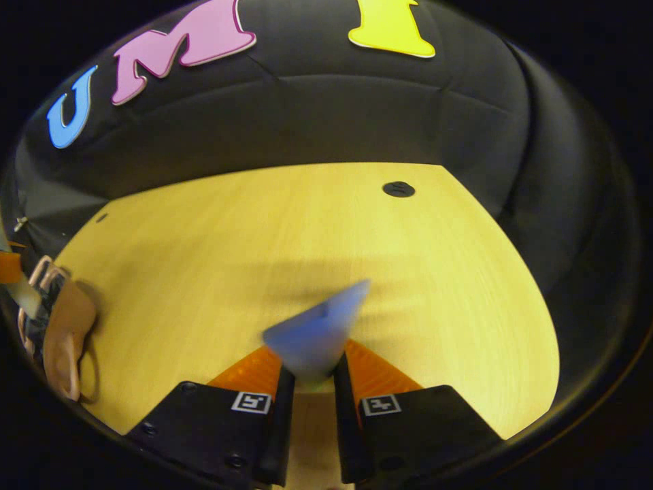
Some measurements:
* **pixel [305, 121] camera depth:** 34.8 centimeters.
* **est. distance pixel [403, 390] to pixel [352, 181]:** 35.5 centimeters.
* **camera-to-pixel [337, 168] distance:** 41.1 centimeters.
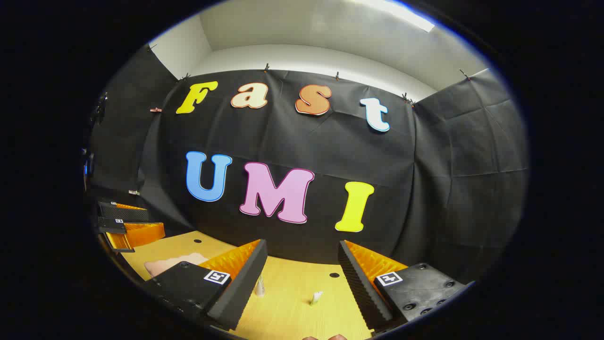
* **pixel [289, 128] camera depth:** 76.0 centimeters.
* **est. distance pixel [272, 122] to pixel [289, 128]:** 10.1 centimeters.
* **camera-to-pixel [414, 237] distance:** 65.4 centimeters.
